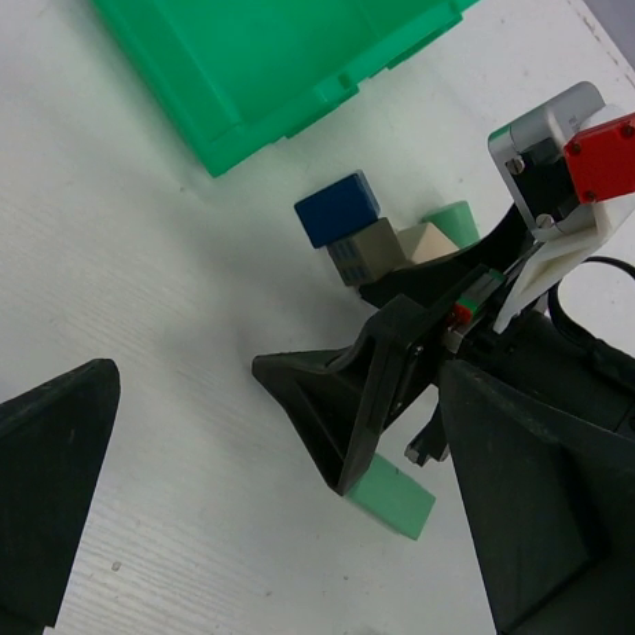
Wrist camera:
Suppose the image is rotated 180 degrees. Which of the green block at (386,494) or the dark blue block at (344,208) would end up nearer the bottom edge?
The dark blue block
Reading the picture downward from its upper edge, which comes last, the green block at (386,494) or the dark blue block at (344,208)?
The green block
